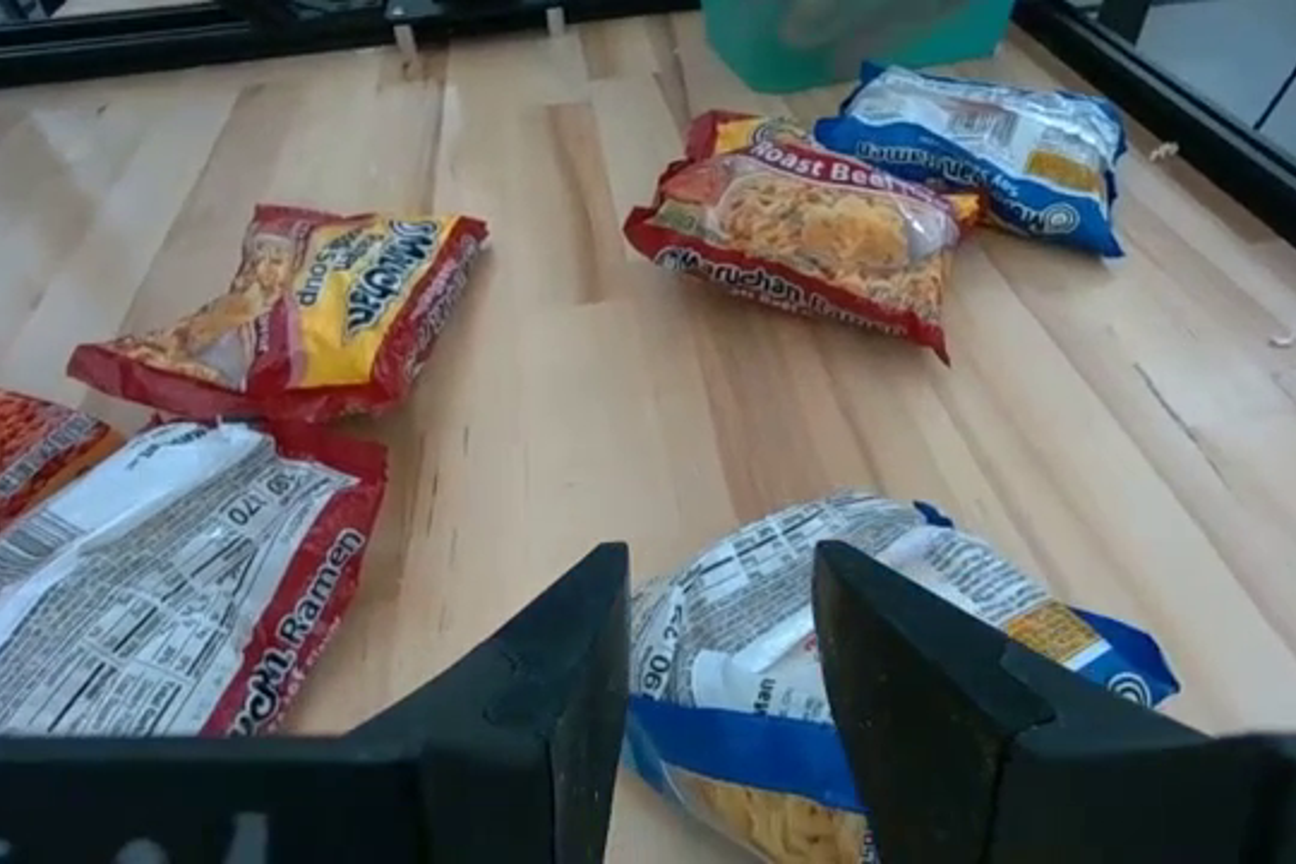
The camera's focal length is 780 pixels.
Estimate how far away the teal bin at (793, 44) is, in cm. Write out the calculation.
Real size: about 18.2 cm
Edge pixels: (714, 46), (994, 46)
Size in pixels = 994 - 714 = 280 px
Distance = focal length * real size / size in pixels = 780 * 18.2 / 280 = 50.7 cm
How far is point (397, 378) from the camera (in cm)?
26.9
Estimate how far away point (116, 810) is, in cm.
3.5
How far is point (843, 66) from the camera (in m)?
0.486
